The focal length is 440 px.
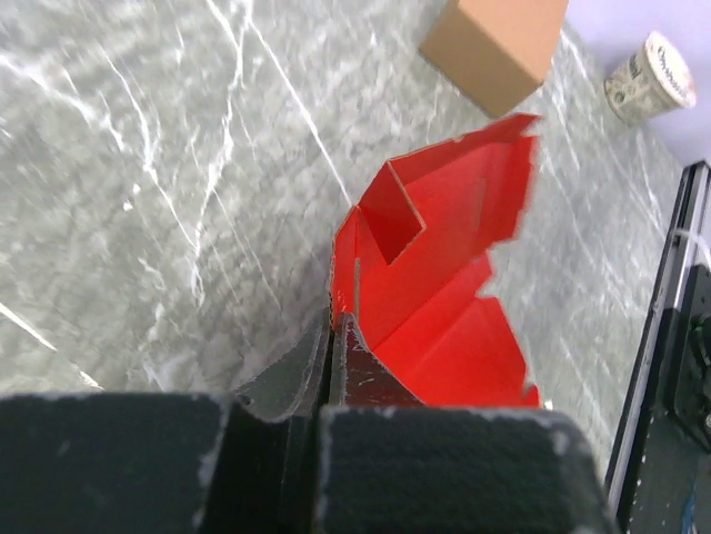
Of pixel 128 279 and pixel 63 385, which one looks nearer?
pixel 63 385

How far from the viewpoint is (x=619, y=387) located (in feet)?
1.184

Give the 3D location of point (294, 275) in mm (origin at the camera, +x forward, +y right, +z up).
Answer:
(250, -34, -3)

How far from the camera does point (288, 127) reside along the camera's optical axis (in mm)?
276

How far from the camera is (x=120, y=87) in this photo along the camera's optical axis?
23.1 centimetres

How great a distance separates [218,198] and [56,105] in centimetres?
8.9

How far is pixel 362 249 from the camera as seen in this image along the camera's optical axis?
15.8 cm

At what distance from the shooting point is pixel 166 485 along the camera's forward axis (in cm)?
3.0

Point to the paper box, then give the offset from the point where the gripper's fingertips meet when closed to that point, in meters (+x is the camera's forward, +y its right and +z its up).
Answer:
[444, 278], offset (0.116, 0.061, 0.012)

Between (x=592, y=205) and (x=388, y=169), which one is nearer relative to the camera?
(x=388, y=169)

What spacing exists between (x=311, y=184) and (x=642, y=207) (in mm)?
393

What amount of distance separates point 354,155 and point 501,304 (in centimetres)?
15.2

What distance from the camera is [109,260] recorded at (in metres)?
0.205

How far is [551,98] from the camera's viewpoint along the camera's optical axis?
0.441 metres

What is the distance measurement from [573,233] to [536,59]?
0.153 metres

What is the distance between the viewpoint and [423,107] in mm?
343

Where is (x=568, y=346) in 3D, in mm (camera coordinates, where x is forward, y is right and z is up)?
(345, 171, -61)

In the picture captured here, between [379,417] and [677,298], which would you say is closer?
[379,417]
